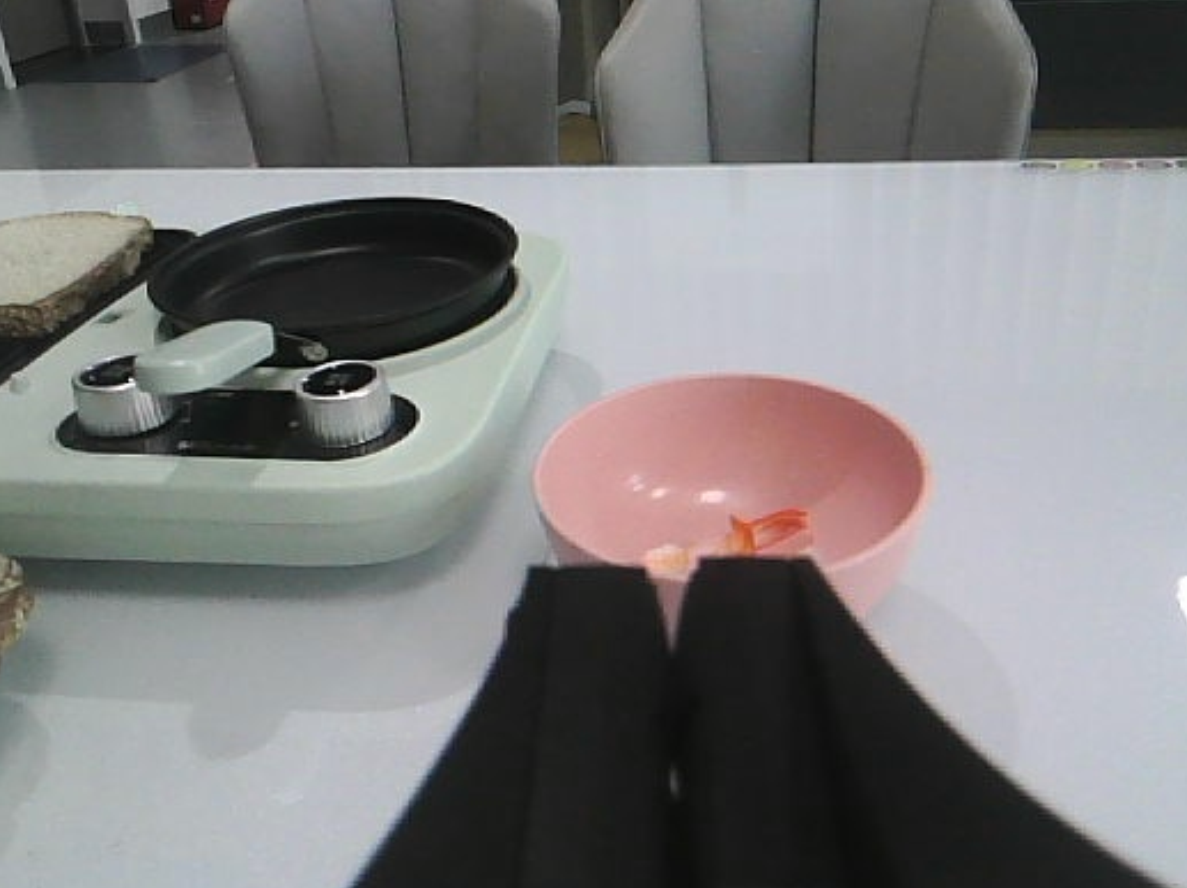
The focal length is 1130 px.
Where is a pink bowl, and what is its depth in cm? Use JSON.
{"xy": [648, 469], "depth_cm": 42.5}
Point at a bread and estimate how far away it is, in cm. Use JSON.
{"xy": [12, 283], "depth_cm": 52.7}
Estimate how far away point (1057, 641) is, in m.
0.381
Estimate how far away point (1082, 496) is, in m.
0.458
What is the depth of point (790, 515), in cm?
42.1
